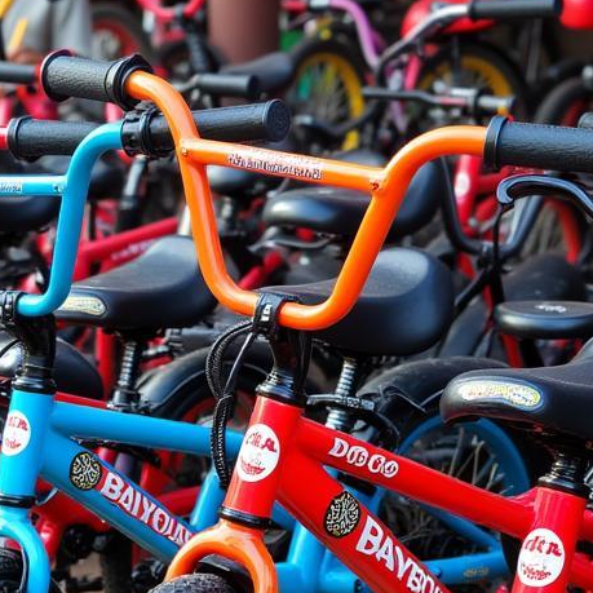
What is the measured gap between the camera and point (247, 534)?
7.13ft

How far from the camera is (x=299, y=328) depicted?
2.14 meters

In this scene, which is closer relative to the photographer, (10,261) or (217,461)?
(217,461)

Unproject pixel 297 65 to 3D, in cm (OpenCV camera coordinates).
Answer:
(0, -96, 661)

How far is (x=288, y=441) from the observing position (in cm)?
218

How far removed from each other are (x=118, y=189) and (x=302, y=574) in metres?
1.53

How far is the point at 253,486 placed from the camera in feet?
7.10

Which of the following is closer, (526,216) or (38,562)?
(38,562)

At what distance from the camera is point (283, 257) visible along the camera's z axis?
154 inches

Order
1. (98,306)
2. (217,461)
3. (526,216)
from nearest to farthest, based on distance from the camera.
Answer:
(217,461) → (98,306) → (526,216)

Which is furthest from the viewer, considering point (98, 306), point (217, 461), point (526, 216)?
point (526, 216)

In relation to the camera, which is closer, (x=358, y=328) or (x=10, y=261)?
(x=358, y=328)

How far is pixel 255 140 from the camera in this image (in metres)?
2.30

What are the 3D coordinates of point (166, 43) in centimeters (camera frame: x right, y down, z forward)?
(-59, -113, 708)

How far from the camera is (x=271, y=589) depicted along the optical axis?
7.12ft

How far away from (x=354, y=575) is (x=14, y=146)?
0.93 meters

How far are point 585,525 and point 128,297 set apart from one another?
0.95 m

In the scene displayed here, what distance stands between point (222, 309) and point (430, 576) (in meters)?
1.24

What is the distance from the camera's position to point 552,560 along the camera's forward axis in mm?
2145

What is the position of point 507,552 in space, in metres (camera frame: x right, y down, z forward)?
(0.40, 0.48, 2.98)

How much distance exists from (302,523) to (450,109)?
207 cm

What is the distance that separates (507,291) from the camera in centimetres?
349

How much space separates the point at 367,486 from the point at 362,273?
77cm
